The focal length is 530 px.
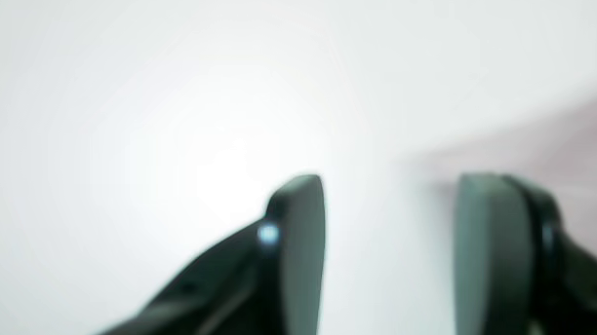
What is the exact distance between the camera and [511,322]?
0.261 ft

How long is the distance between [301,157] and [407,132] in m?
0.044

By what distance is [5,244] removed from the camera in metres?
0.228

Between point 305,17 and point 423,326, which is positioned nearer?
point 423,326

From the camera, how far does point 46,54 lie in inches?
10.32

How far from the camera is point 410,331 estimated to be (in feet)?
0.604

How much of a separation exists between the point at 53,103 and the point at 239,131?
8.1cm

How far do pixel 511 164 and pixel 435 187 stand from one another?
3.3 centimetres

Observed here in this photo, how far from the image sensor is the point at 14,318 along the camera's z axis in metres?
0.214

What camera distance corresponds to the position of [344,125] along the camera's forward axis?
0.732 feet

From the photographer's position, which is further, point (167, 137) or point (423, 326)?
point (167, 137)

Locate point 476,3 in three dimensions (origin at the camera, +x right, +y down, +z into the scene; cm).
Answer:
(8.0, -7.3, 23.7)

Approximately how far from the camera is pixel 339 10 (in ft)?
0.809

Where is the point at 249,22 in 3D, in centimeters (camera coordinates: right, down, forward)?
(-1.9, -6.2, 25.2)

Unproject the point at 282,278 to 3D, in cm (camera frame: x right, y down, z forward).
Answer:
(-0.2, 1.8, 8.9)

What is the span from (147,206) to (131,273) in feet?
0.088

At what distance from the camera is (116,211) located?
225 mm

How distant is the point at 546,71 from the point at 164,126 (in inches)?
6.38

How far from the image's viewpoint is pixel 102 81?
0.252 metres
